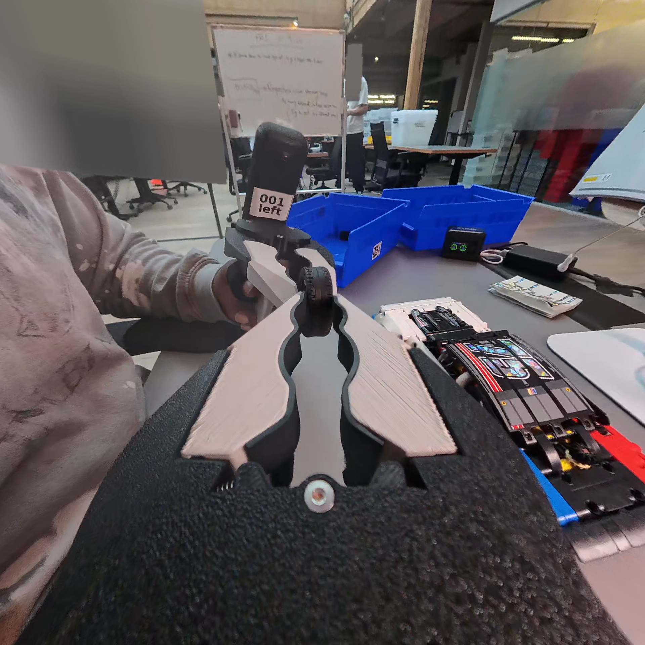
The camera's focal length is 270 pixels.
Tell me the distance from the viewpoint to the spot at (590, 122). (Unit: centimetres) 342.5 centimetres
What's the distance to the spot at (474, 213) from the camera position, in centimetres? 59.8 centimetres
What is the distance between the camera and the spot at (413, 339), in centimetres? 28.7 centimetres
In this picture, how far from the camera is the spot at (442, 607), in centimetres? 3.9 centimetres
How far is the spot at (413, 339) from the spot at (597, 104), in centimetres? 521.7 centimetres
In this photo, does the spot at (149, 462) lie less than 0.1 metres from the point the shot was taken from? Yes
